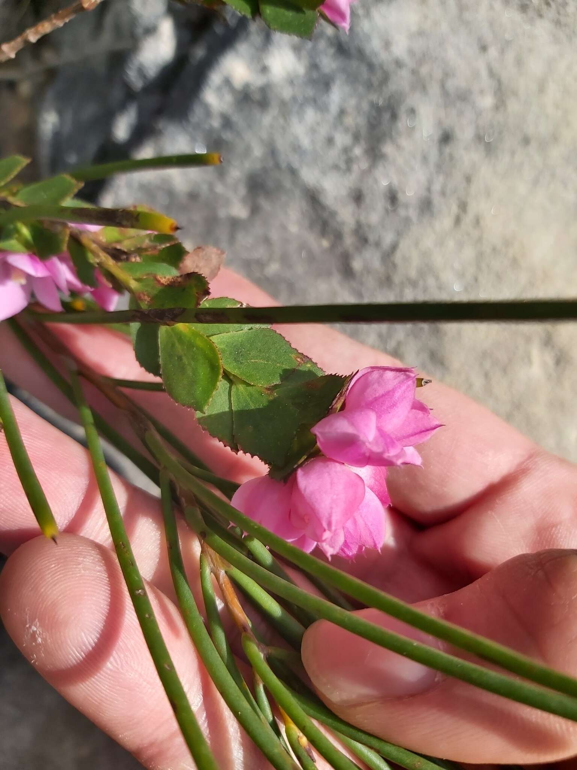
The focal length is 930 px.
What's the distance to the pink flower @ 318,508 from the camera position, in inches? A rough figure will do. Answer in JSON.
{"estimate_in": 5}
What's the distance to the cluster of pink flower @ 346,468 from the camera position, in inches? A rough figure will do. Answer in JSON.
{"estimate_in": 5}
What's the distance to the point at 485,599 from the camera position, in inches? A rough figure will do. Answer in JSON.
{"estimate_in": 5}
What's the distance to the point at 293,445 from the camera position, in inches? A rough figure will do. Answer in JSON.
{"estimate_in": 5}
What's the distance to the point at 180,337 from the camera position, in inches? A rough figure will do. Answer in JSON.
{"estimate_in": 5}
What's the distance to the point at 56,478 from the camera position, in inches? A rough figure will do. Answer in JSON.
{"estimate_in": 6}
